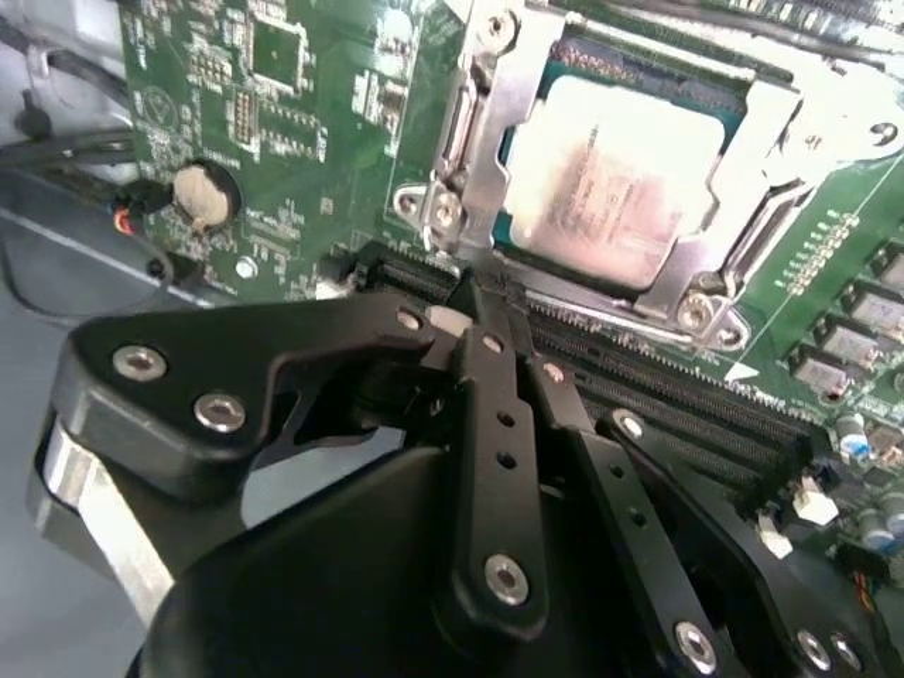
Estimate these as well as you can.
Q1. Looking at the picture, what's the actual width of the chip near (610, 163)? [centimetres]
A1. 4.8 centimetres

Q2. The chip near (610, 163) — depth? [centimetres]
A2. 12.7 centimetres

